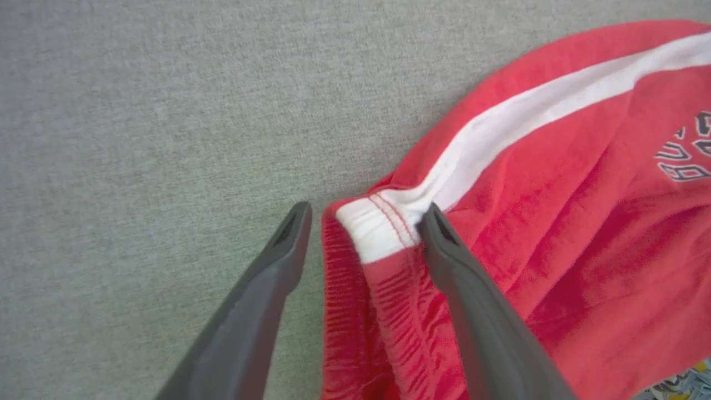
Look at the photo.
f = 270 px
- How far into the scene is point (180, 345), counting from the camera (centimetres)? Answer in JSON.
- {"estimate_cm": 11.0}
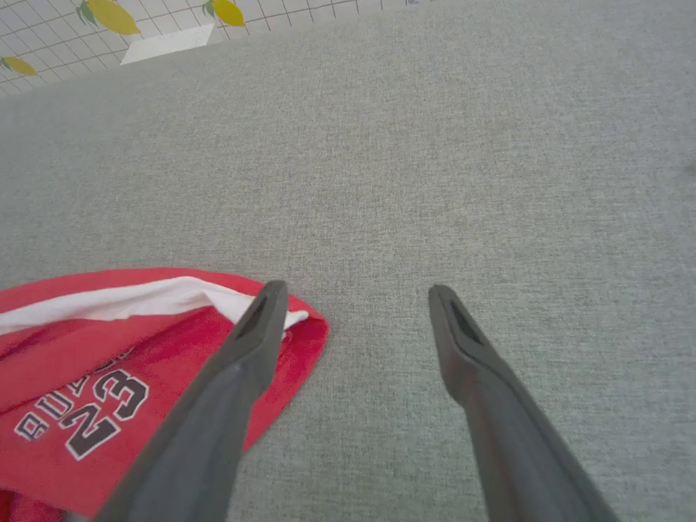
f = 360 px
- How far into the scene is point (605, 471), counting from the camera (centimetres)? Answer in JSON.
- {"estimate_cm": 12.0}
